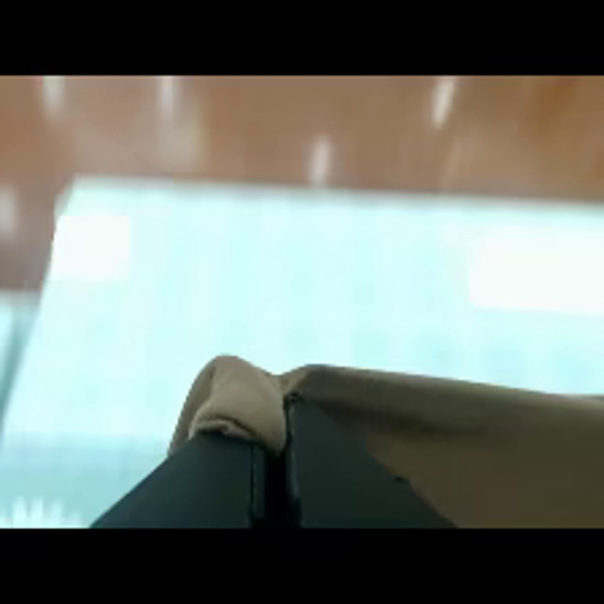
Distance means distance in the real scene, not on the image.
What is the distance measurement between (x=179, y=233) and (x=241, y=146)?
15.7 centimetres

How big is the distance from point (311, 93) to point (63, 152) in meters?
0.345

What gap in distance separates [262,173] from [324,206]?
99 mm

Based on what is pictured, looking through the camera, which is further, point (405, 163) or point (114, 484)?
point (405, 163)

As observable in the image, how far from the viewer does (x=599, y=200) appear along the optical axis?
2.846 feet

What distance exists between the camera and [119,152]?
0.886 meters

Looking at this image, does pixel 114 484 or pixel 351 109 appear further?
pixel 351 109

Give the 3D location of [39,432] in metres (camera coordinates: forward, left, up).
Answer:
(0.679, 0.254, -0.126)

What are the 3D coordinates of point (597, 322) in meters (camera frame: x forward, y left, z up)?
(0.762, -0.372, -0.012)

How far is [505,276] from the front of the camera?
0.802 m

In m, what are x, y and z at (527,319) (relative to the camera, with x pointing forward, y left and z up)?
(0.765, -0.290, -0.008)

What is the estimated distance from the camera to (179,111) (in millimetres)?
869

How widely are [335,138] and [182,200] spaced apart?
225 millimetres

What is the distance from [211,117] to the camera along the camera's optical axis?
34.37 inches

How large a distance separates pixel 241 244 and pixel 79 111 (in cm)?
28.7

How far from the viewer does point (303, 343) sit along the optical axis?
2.441 ft

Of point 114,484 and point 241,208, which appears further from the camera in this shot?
point 241,208

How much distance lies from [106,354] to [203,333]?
112mm

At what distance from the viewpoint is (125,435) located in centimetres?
67.8

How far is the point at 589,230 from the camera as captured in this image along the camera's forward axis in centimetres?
83.8

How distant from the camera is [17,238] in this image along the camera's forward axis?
2.694ft
